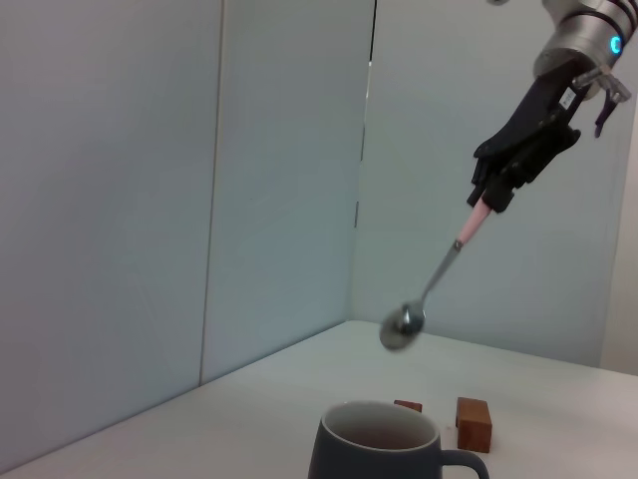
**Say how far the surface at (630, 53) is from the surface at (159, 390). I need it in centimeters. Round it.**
78 cm.

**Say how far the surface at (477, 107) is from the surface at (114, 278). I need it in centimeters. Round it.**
63 cm.

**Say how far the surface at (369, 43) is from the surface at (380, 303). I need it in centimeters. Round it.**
43 cm.

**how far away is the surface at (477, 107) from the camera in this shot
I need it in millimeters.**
948 mm.

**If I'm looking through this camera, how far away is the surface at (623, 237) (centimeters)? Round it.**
113 cm.

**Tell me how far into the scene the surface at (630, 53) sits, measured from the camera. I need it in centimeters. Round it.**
87 cm.

